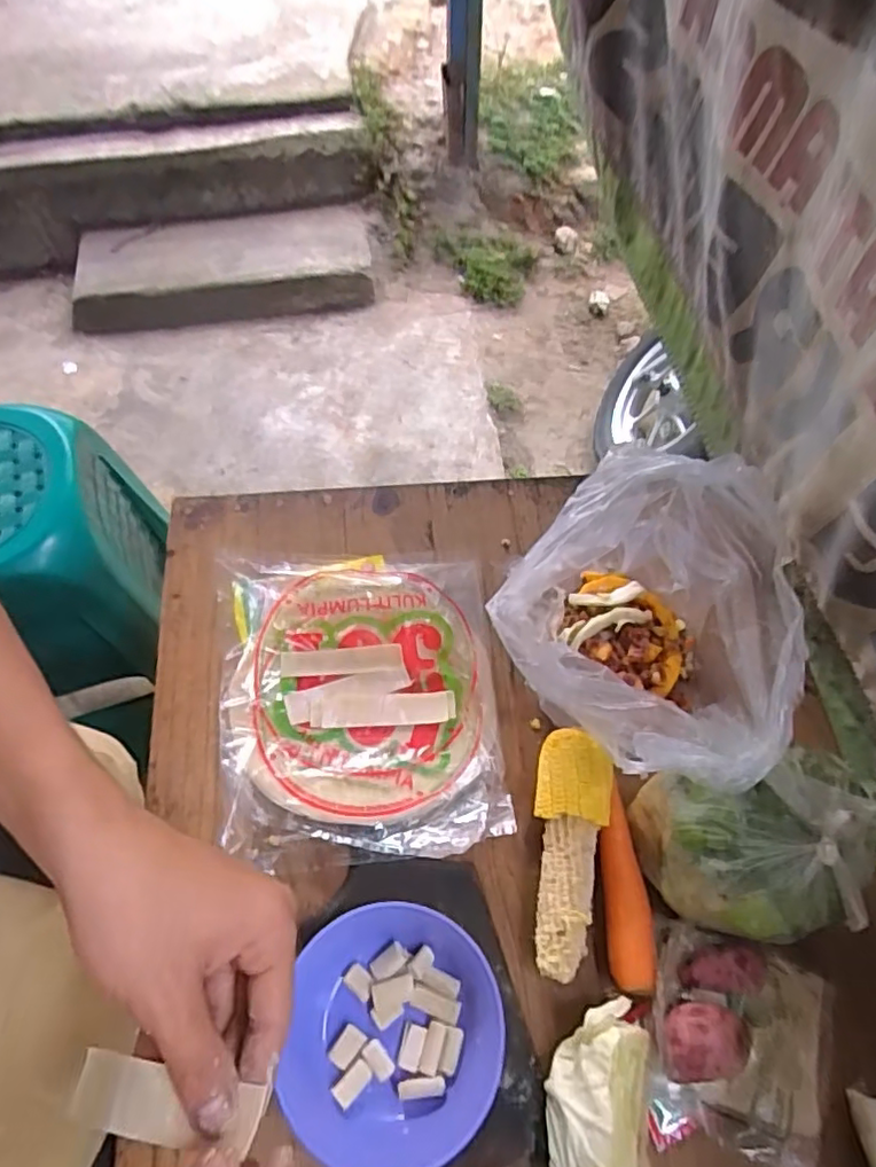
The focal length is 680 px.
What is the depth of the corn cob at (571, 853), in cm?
51.4
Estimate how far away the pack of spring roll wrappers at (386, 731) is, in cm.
57.5
